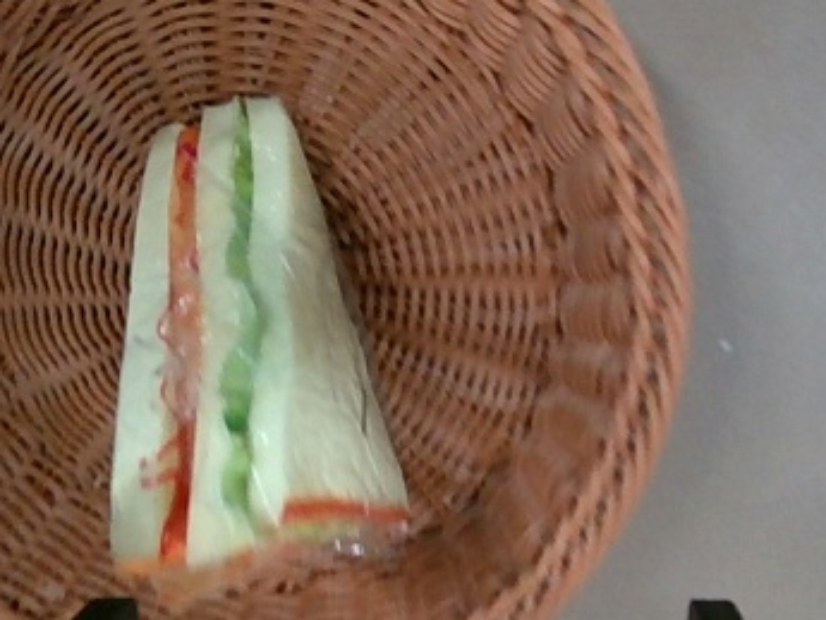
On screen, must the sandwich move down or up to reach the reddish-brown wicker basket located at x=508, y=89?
up

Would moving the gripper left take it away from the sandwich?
nope

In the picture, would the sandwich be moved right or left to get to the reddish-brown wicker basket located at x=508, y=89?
right

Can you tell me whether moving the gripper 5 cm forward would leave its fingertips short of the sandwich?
yep

